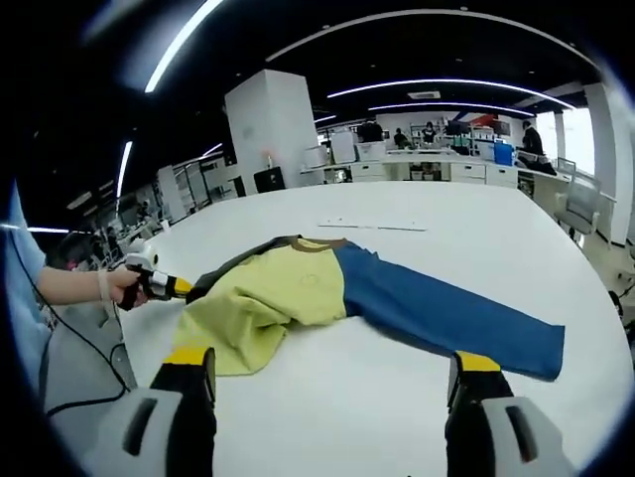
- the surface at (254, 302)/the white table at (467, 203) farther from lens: white table at (467, 203)
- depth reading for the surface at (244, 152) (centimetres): 273.3
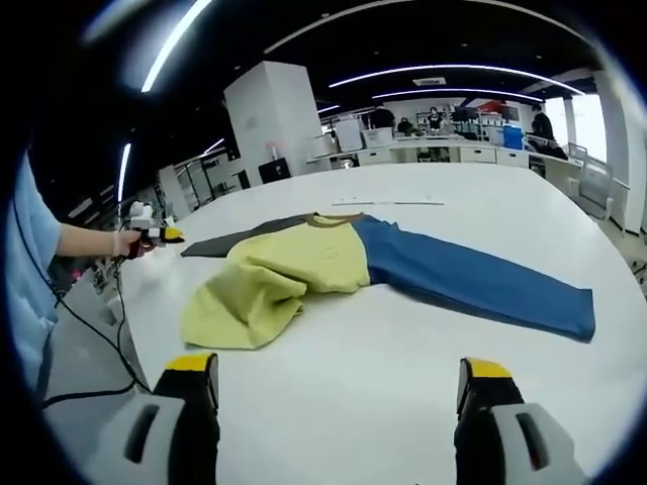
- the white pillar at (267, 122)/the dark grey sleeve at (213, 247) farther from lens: white pillar
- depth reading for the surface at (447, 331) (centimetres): 16.9
